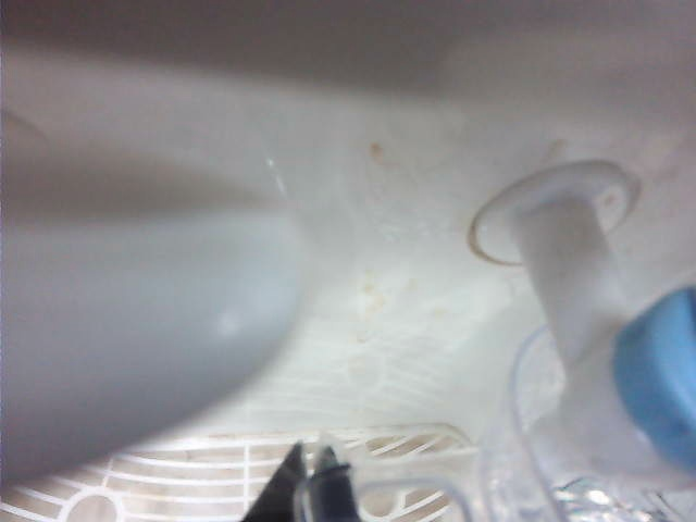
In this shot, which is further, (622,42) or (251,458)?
(251,458)

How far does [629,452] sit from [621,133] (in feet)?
0.17

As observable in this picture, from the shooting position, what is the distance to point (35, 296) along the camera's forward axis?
104mm

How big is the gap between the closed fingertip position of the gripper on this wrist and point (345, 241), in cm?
4.3

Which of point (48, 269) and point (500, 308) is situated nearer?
point (48, 269)

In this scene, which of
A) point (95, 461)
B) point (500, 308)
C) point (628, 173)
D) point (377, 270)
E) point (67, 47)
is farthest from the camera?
point (95, 461)

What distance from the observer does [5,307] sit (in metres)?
0.10

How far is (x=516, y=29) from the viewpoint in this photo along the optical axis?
66mm

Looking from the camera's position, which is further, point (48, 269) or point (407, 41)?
point (48, 269)

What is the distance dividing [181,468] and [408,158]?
0.554ft

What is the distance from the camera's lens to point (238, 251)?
10.3 cm

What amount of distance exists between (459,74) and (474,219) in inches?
1.37

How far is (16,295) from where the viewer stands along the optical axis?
0.10m

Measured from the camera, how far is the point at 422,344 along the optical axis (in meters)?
0.16

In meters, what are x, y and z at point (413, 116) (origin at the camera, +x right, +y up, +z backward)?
(0.009, 0.022, -0.076)

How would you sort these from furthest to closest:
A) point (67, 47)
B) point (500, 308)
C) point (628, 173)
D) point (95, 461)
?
point (95, 461) > point (500, 308) > point (628, 173) > point (67, 47)

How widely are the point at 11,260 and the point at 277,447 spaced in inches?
5.63

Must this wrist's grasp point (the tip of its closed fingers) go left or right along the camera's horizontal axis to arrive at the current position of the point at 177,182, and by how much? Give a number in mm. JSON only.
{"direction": "left", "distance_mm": 21}

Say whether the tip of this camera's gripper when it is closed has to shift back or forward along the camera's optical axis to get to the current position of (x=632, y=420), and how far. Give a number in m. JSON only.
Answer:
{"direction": "back", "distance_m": 0.029}

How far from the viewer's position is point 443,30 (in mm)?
65

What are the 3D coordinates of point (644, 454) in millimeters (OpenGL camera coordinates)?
(38, -25, -66)

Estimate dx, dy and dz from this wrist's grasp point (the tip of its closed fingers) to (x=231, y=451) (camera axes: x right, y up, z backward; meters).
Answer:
(-0.043, -0.040, -0.109)

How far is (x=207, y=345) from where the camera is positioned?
13.9cm

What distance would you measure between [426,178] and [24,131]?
0.205 feet

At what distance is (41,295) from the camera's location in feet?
0.34

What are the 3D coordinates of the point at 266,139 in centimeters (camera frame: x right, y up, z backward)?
(-1.4, 1.9, -7.7)

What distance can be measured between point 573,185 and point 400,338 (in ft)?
0.24
